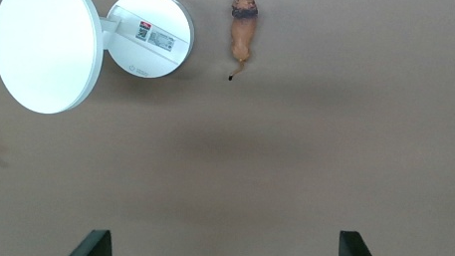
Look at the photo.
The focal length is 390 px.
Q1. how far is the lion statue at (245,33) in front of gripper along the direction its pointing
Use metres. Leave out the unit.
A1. 0.348

